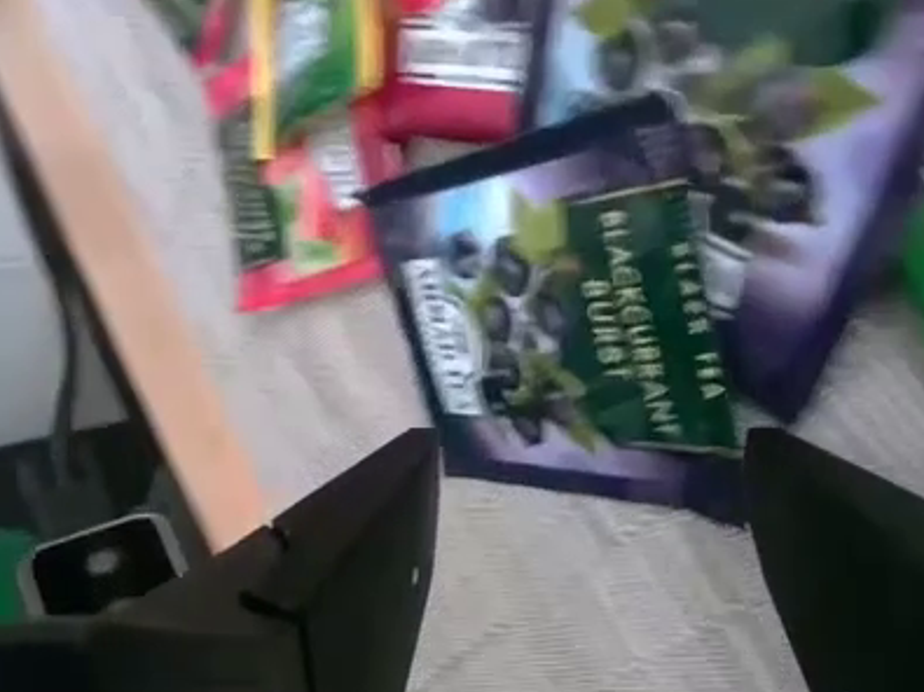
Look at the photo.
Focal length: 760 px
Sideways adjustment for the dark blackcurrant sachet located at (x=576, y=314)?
left by 0.3 cm
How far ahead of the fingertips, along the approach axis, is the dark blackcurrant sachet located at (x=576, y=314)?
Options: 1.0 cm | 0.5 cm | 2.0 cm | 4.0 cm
2.0 cm
